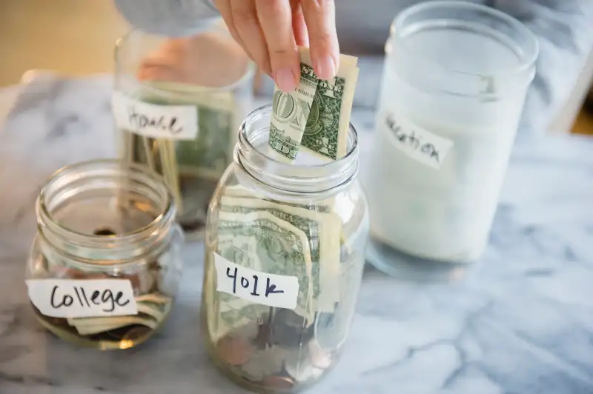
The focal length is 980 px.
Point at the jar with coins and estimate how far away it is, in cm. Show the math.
Position in the image: (183, 109)
Edges: (181, 36), (187, 238)
Apparent size = sqrt((187 - 181)^2 + (238 - 36)^2) = 202 px
Actual size ≈ 13.8 cm
Distance from the camera = focal length * actual size / apparent size = 980 * 13.8 / 202 = 67.0 cm
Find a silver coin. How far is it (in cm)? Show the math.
Position in the image: (302, 369)
Edges: (284, 365), (321, 375)
Apparent size = sqrt((321 - 284)^2 + (375 - 365)^2) = 38 px
Actual size ≈ 2.3 cm
Distance from the camera = focal length * actual size / apparent size = 980 * 2.3 / 38 = 59.3 cm
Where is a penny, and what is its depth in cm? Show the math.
Position in the image: (234, 350)
Edges: (216, 346), (251, 354)
Apparent size = sqrt((251 - 216)^2 + (354 - 346)^2) = 36 px
Actual size ≈ 2.1 cm
Distance from the camera = focal length * actual size / apparent size = 980 * 2.1 / 36 = 57.2 cm
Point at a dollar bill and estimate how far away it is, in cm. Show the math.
Position in the image: (193, 154)
Edges: (184, 221), (190, 86)
Apparent size = sqrt((190 - 184)^2 + (221 - 86)^2) = 135 px
Actual size ≈ 9.2 cm
Distance from the camera = focal length * actual size / apparent size = 980 * 9.2 / 135 = 66.8 cm
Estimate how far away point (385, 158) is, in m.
0.64
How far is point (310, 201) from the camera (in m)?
0.55
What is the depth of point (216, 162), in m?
0.67
